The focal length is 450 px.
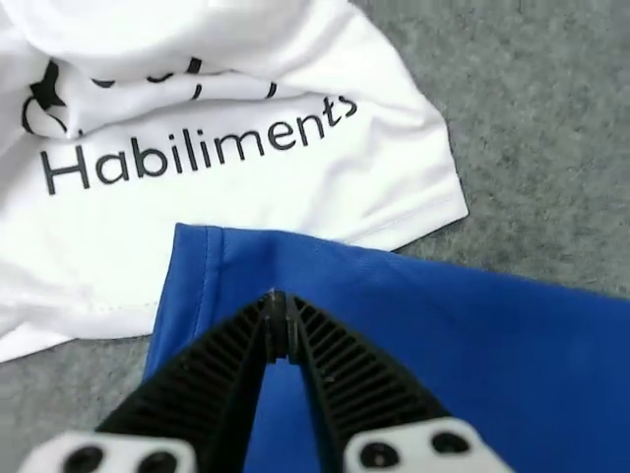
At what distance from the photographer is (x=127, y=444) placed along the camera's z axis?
7.3 centimetres

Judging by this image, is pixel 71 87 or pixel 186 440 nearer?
pixel 186 440

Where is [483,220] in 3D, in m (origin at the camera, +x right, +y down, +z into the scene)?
(0.079, -0.005, 0.196)

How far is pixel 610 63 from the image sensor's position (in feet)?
0.706

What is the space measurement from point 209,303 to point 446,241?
103 mm

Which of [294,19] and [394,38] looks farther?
[394,38]

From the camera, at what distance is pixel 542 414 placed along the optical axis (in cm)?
17.9

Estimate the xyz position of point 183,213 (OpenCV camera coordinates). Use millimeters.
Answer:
(-49, -7, 184)

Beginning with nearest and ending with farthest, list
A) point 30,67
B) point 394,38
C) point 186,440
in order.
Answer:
1. point 186,440
2. point 30,67
3. point 394,38

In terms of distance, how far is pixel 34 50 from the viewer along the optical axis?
165mm

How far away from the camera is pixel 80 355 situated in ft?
0.561

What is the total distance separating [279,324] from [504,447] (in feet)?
0.389

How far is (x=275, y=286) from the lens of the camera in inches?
7.00

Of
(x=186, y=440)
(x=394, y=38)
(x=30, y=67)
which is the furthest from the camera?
(x=394, y=38)

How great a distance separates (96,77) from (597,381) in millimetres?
232

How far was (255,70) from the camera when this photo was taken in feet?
0.596

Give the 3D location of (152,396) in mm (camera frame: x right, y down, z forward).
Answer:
(-30, 33, 89)

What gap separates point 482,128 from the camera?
0.204 meters

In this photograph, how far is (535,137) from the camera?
205 mm

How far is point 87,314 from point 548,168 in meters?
0.205

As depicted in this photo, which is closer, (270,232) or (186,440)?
(186,440)

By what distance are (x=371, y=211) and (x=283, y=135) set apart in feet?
0.164

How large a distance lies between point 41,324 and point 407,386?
0.474 feet
